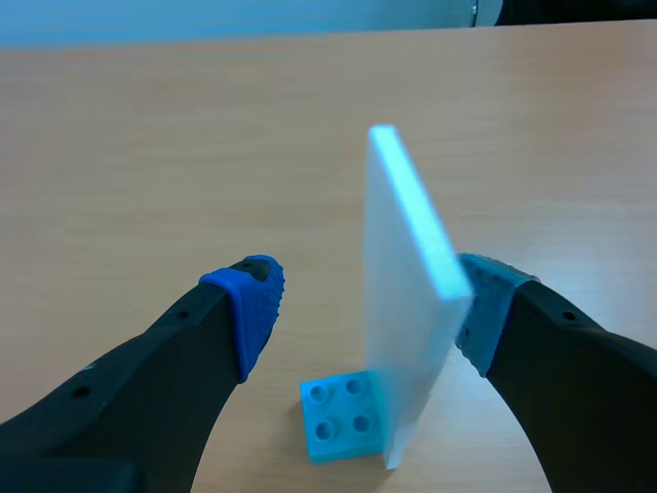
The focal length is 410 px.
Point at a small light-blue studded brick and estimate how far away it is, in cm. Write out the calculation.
Pixel: (339, 416)
Edges: (338, 375), (351, 459)
Size in pixels = √((351 − 338)² + (459 − 375)²) = 85 px
Real size ≈ 3.4 cm
Distance from the camera = focal length × real size ÷ size in pixels = 410 × 3.4 ÷ 85 = 16.4 cm
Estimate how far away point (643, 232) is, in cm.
25.1
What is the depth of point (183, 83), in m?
0.378
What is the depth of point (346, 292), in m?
0.232
